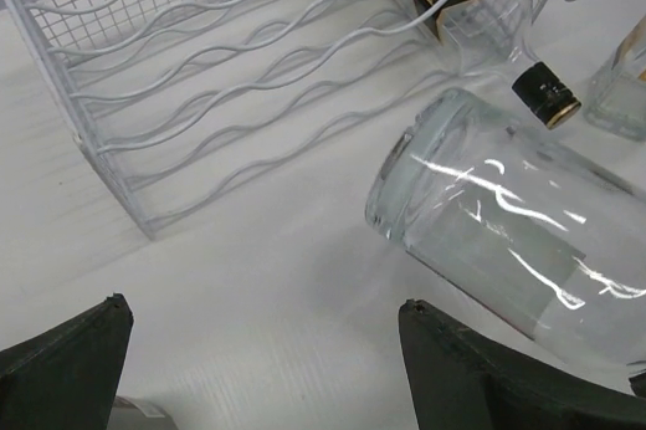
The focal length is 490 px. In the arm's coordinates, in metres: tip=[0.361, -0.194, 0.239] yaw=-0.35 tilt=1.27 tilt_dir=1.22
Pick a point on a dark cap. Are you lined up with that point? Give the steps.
Dark cap: pixel (541, 90)
Where the gripper would land, going straight down: (274, 392)
Gap right in the picture ≈ 0.207 m
Gap up in the picture ≈ 0.218 m
Picture right, in the arm's axes = (cos(yaw), sin(yaw)) = (cos(-0.35), sin(-0.35)) = (0.939, -0.343)
Picture up, in the arm's axes = (-sin(yaw), cos(yaw)) = (0.343, 0.939)
Move = gap right × picture right + gap up × picture up = 0.207 × (0.939, -0.343) + 0.218 × (0.343, 0.939) = (0.269, 0.134) m
New position = tip + move = (0.361, -0.194) + (0.269, 0.134) = (0.630, -0.060) m
Length of the move = √(0.269² + 0.134²) = 0.301 m
Lined up (within 0.02 m)? 0.301 ≥ 0.02, so no
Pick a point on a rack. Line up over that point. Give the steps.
Rack: pixel (179, 55)
Where the gripper would land, going straight down: (274, 392)
Gap right in the picture ≈ -0.091 m
Gap up in the picture ≈ 0.301 m
Picture right, in the arm's axes = (cos(yaw), sin(yaw)) = (cos(-0.35), sin(-0.35)) = (0.939, -0.343)
Picture up, in the arm's axes = (-sin(yaw), cos(yaw)) = (0.343, 0.939)
Move = gap right × picture right + gap up × picture up = -0.091 × (0.939, -0.343) + 0.301 × (0.343, 0.939) = (0.018, 0.314) m
New position = tip + move = (0.361, -0.194) + (0.018, 0.314) = (0.379, 0.120) m
Length of the move = √(0.018² + 0.314²) = 0.315 m
Lined up before moving (within 0.02 m)? 0.315 ≥ 0.02, so no
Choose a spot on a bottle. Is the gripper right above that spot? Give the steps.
Bottle: pixel (560, 247)
Where the gripper would land, going straight down: (274, 392)
Gap right in the picture ≈ 0.133 m
Gap up in the picture ≈ 0.046 m
Picture right, in the arm's axes = (cos(yaw), sin(yaw)) = (cos(-0.35), sin(-0.35)) = (0.939, -0.343)
Picture up, in the arm's axes = (-sin(yaw), cos(yaw)) = (0.343, 0.939)
Move = gap right × picture right + gap up × picture up = 0.133 × (0.939, -0.343) + 0.046 × (0.343, 0.939) = (0.141, -0.002) m
New position = tip + move = (0.361, -0.194) + (0.141, -0.002) = (0.502, -0.196) m
Length of the move = √(0.141² + (-0.002)²) = 0.141 m
Lined up (within 0.02 m)? 0.141 ≥ 0.02, so no
